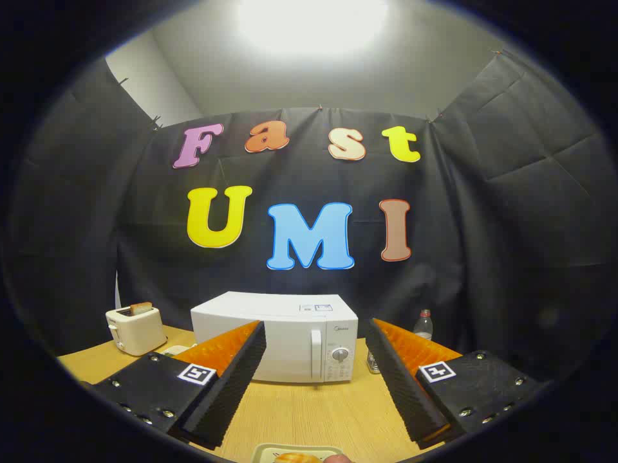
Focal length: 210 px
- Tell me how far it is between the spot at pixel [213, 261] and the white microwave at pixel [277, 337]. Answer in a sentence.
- My estimate is 534 mm.
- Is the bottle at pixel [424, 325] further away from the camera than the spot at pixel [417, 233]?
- no
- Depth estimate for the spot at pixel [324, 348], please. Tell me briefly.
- Close to 395 mm.
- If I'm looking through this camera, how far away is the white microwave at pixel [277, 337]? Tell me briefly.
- Maybe 393 mm.
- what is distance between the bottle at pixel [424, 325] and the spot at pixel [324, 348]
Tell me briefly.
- roughly 287 mm
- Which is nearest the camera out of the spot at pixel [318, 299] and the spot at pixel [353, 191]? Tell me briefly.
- Should be the spot at pixel [318, 299].
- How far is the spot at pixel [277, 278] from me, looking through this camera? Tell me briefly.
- About 803 mm.
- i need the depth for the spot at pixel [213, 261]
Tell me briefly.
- Maybe 799 mm.
